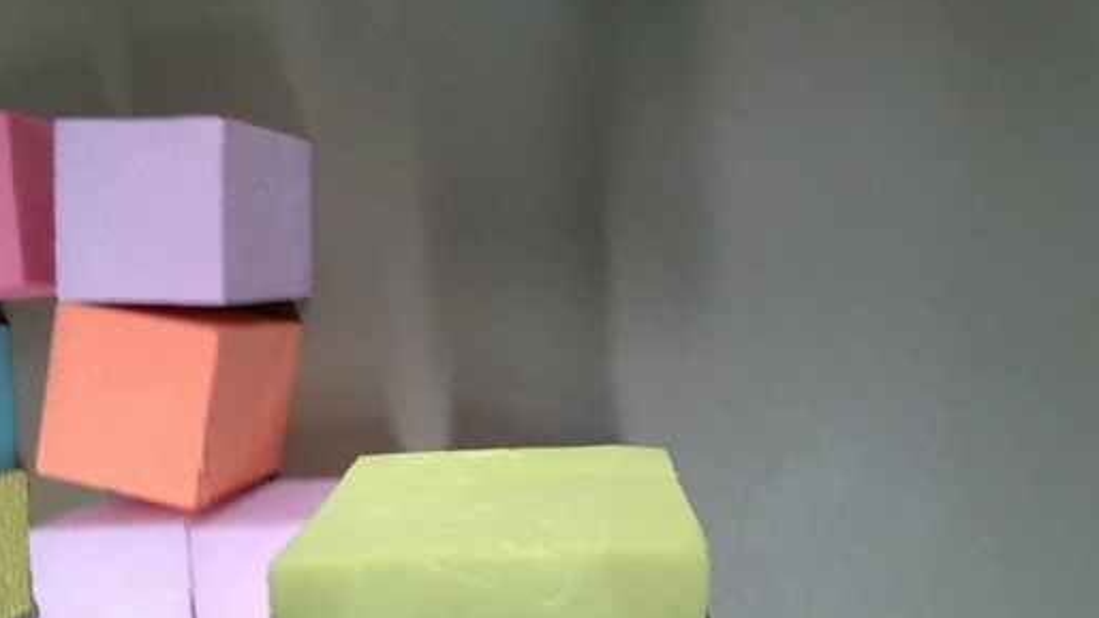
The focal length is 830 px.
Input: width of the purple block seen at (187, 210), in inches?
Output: I'd say 2.3 inches.
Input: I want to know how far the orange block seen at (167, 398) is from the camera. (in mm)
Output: Somewhere near 262 millimeters.
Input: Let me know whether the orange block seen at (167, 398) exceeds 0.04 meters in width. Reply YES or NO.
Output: YES
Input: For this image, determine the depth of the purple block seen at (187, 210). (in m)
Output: Depth: 0.259 meters.
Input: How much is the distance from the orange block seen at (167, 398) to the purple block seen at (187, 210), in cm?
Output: Around 6.0 centimeters, point to point.
